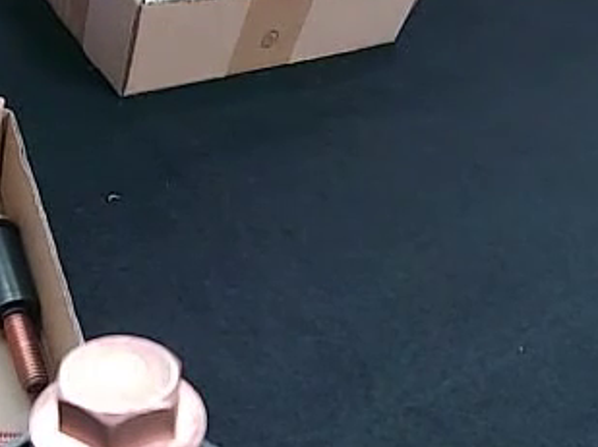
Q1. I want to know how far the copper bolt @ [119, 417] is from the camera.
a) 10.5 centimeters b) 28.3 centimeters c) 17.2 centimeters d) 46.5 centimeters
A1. a) 10.5 centimeters

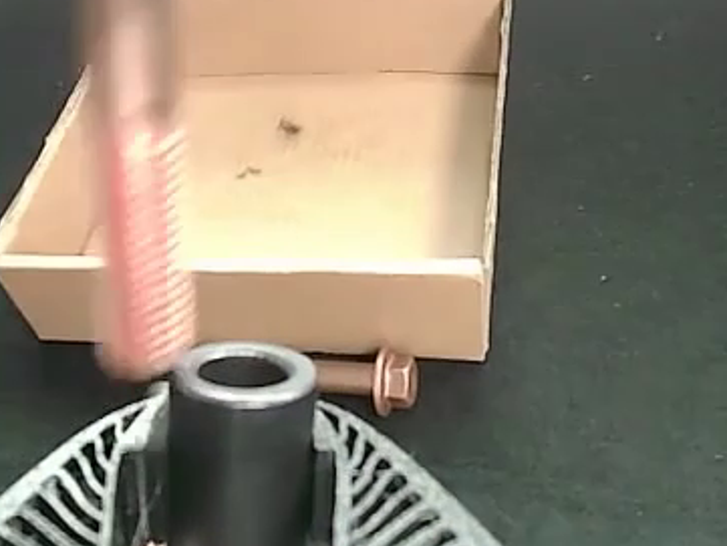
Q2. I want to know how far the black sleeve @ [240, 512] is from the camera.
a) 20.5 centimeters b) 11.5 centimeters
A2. b) 11.5 centimeters

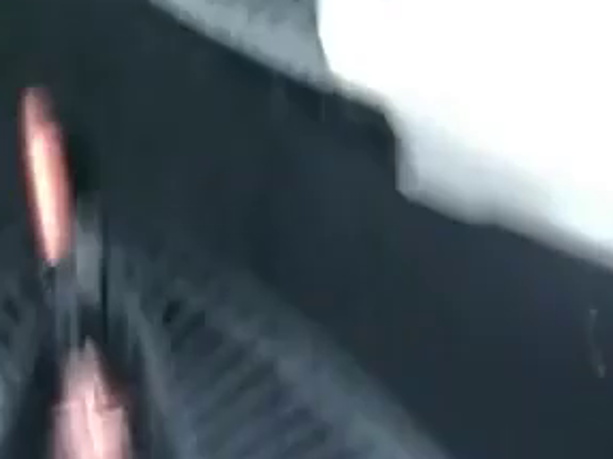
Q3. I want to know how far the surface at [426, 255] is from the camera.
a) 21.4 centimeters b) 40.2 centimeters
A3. a) 21.4 centimeters

